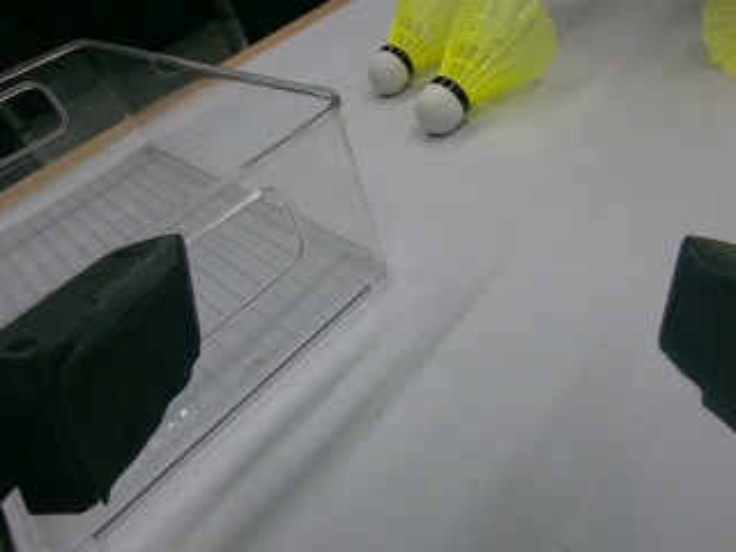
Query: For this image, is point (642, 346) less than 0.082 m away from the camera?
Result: No
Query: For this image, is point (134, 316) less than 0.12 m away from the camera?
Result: Yes
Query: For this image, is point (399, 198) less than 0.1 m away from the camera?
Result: No
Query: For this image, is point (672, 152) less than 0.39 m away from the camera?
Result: Yes
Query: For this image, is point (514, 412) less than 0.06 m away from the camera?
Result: No
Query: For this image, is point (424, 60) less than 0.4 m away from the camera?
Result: Yes
